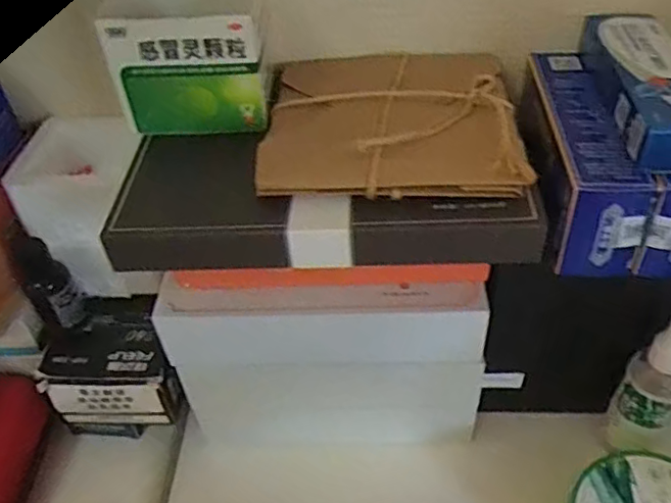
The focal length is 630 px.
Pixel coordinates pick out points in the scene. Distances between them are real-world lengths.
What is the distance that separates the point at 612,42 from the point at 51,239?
36.6 centimetres

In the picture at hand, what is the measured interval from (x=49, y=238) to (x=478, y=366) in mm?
287

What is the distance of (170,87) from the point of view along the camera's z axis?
358mm

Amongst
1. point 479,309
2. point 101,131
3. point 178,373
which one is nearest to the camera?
point 479,309

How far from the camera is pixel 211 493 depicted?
1.490 feet

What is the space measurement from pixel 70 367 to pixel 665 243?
0.382m

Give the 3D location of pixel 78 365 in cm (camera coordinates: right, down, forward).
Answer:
(-18.0, 8.0, 43.9)

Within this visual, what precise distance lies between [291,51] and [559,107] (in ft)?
0.572

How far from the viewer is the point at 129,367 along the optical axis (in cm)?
43.3

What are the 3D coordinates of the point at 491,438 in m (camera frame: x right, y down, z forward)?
(0.121, 0.144, 0.482)

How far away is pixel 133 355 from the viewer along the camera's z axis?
42.9cm

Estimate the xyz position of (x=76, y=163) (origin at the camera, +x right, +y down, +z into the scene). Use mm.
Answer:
(-184, -62, 445)

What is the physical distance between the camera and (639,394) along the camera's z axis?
39.4cm

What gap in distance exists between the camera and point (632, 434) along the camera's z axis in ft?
1.402

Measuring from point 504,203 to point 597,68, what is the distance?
0.449 feet

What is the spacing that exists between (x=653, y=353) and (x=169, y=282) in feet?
0.979

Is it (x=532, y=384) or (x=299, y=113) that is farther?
(x=532, y=384)

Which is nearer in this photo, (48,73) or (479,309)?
(479,309)

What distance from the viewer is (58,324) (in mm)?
426

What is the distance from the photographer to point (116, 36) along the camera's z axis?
1.104 ft

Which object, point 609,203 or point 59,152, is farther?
point 59,152

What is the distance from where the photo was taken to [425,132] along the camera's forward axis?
0.340m

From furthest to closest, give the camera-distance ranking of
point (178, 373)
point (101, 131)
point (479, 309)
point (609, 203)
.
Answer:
point (101, 131)
point (178, 373)
point (479, 309)
point (609, 203)
